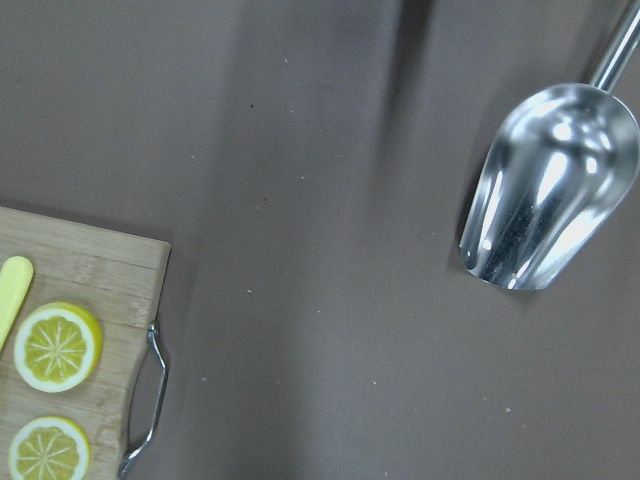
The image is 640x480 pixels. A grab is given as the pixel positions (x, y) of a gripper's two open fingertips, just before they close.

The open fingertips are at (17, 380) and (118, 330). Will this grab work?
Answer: Yes

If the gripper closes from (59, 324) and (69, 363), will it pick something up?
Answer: No

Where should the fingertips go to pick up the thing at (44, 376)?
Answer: [[47, 288], [81, 399]]

